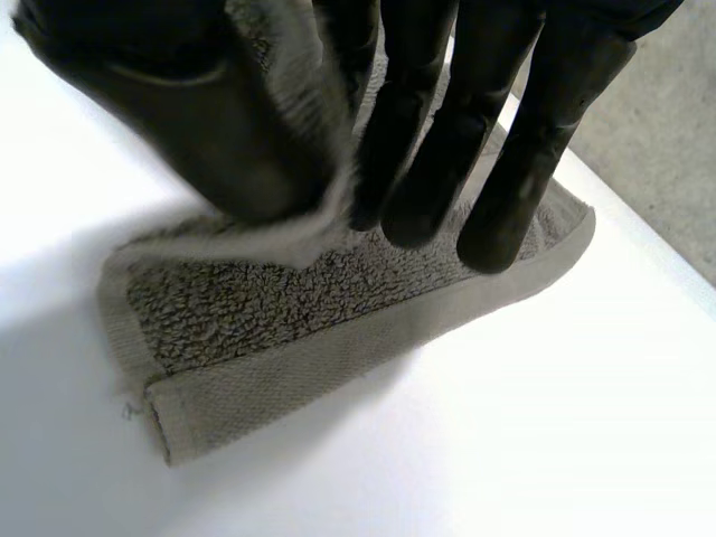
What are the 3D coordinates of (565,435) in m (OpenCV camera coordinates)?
(0.114, 0.092, 0.235)

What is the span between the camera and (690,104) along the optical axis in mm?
528

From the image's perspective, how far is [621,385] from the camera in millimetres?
279

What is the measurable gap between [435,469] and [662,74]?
0.58m

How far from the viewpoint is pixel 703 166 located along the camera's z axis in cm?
53.8

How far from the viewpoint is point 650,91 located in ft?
1.79

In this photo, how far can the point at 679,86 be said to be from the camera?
0.53 meters

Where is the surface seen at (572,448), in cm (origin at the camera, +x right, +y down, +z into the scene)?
(11.6, 9.8, 23.3)

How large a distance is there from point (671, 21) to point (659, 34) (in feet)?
0.05

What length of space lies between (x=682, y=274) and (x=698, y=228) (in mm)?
89

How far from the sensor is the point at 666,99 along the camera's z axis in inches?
21.22

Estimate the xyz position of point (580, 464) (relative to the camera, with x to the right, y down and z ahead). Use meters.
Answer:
(0.119, 0.105, 0.230)

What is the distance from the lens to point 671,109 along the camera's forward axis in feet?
1.77

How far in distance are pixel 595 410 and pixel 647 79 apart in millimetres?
481

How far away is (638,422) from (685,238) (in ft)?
1.37

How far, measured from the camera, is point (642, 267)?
404 mm

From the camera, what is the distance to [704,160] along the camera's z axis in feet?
1.76

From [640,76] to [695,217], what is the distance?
192mm
